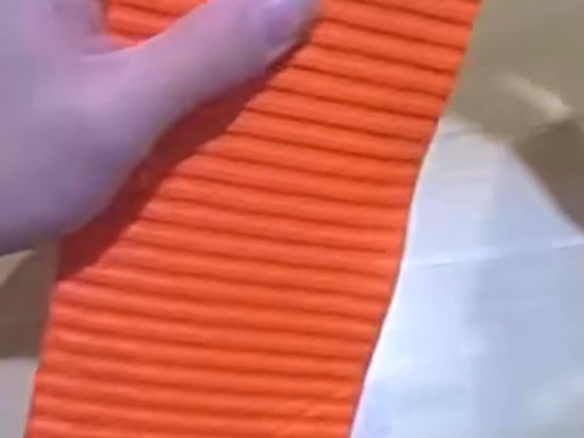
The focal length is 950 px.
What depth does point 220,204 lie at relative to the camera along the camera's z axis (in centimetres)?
26.7

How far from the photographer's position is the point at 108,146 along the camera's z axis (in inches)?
8.96

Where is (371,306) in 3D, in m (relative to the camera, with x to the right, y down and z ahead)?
(0.024, 0.027, 0.292)

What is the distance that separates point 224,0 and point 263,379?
117mm

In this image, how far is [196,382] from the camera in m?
0.283

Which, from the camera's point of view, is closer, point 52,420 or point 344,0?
point 344,0

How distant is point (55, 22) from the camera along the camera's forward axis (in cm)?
23.0

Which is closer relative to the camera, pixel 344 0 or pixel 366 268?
pixel 344 0

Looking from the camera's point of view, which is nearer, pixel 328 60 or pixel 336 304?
pixel 328 60

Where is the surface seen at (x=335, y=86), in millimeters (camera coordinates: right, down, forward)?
(12, -37, 263)

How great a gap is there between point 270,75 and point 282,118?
1.3 cm

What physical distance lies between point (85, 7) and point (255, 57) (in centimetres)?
4.4

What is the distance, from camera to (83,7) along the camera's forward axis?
0.766 ft

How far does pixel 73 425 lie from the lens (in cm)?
27.7

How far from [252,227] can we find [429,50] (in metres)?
0.071

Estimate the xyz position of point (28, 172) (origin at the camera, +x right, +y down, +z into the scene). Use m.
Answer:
(-0.062, -0.011, 0.222)

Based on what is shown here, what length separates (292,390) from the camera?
0.960ft

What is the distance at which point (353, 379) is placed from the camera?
29.7 centimetres

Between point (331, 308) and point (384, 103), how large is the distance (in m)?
0.065

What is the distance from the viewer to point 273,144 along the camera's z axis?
0.868ft

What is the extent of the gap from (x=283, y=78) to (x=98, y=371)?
0.099 meters
